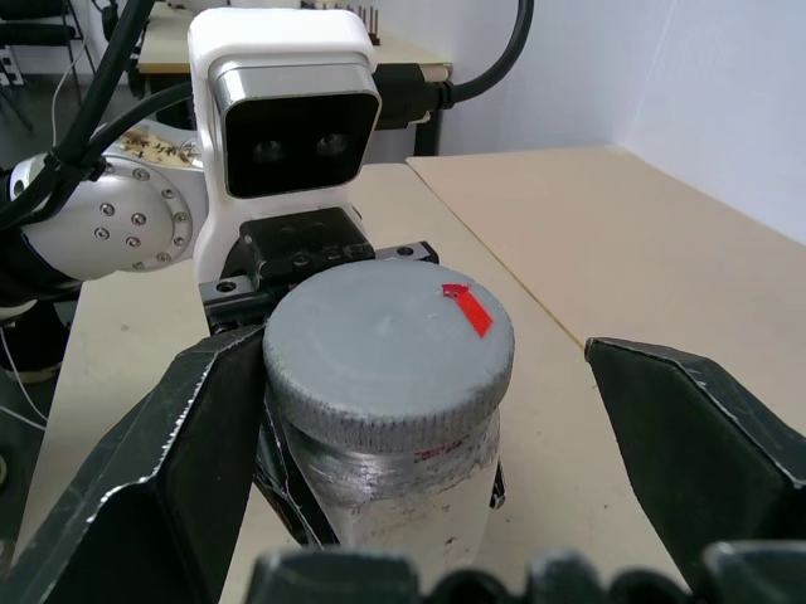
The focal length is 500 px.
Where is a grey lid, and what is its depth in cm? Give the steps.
Pixel: (379, 364)
Opposite edges: (265, 356), (513, 356)
Apparent span = 513 − 265 = 248 px
Actual span ≈ 4.4 cm
Depth = focal length × actual span / apparent span = 500 × 4.4 / 248 = 8.9 cm
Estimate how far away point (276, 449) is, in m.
0.108
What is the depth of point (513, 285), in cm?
48.3
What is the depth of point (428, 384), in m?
0.083
